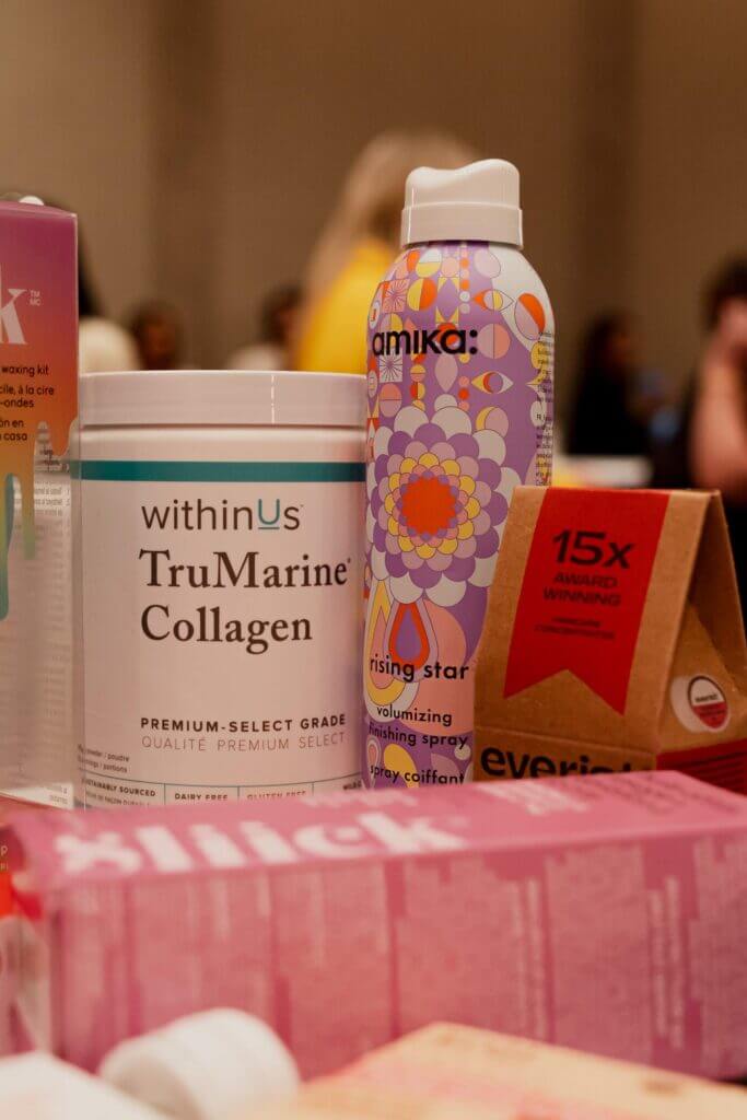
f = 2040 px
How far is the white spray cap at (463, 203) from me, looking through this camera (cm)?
Its depth is about 60.0 cm.
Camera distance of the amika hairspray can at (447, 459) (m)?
Looks like 0.593 m.
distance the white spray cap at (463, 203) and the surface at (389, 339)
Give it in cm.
Just about 4.5 cm.
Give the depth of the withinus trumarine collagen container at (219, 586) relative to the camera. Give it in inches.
The depth is 23.1 in.
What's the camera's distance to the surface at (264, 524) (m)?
Around 0.588 m.
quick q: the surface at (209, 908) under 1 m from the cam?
yes
